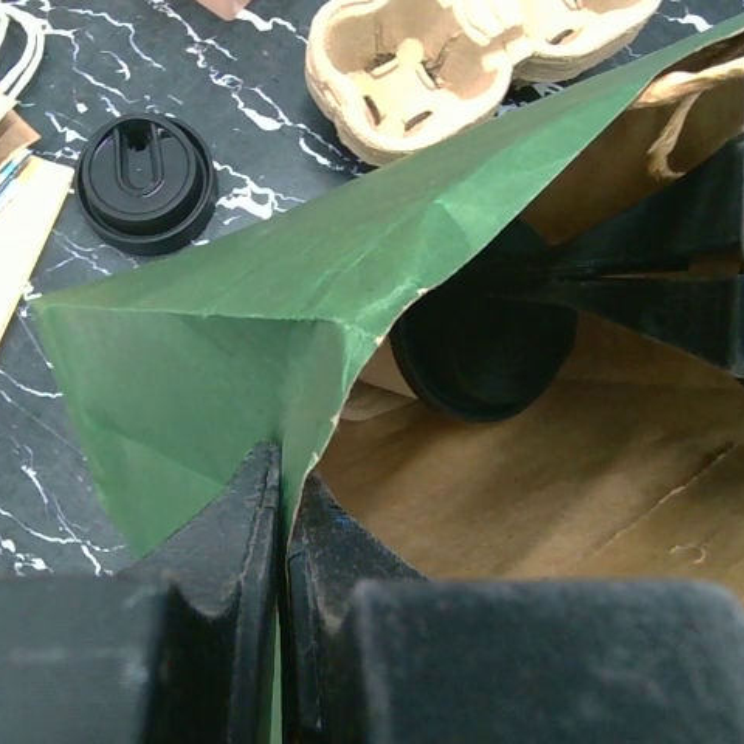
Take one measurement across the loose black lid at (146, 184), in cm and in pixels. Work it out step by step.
Physical span ~ 8.5 cm
Edge pixels: (76, 184), (216, 184)
Span in pixels = 216 - 76 = 140 px
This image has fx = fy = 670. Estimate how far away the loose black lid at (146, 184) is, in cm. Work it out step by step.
Distance from the camera = focal length * physical span / span in pixels = 670 * 8.5 / 140 = 40.7 cm
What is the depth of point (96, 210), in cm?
40.9
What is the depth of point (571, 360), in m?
0.287
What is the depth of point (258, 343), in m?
0.134
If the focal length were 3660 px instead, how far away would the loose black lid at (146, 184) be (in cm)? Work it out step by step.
Distance from the camera = focal length * physical span / span in pixels = 3660 * 8.5 / 140 = 222.2 cm
